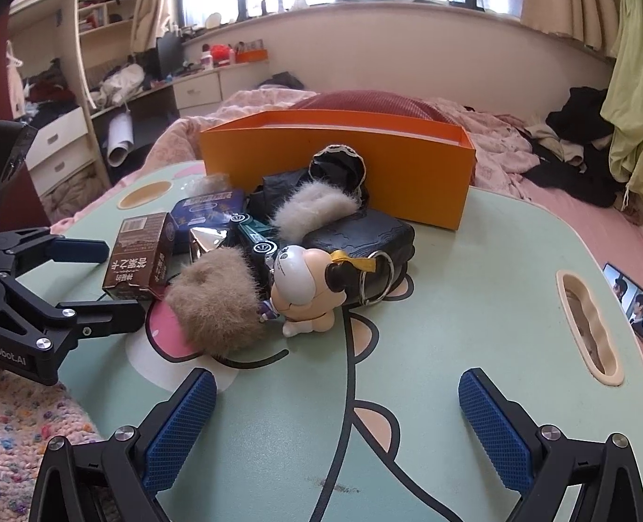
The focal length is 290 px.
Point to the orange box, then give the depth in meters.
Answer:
(420, 172), 0.193 meters

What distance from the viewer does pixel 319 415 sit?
10.1cm

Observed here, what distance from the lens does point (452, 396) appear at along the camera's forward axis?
0.103m

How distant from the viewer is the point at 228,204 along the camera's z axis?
212mm

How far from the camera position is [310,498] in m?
0.074

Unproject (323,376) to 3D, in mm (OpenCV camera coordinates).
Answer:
(0, 49, 116)

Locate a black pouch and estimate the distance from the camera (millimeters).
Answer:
[362,241], 150 millimeters

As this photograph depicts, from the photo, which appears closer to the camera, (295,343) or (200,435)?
(200,435)

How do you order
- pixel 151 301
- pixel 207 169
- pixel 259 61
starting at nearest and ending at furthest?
pixel 151 301
pixel 207 169
pixel 259 61

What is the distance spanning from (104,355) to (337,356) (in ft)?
0.430

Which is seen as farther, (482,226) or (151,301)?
(482,226)

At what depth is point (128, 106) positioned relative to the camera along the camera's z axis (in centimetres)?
135.9

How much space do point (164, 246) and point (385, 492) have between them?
17.6 cm

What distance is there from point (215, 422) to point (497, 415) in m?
0.104

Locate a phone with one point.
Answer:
(634,300)

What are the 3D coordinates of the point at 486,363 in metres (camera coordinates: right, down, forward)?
(0.078, 0.048, 0.115)

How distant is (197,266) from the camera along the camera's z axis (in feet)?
0.446

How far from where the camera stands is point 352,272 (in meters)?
0.125

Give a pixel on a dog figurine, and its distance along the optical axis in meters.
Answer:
(303,293), 0.116 meters

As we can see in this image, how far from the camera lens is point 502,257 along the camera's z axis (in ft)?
0.603

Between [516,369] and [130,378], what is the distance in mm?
190
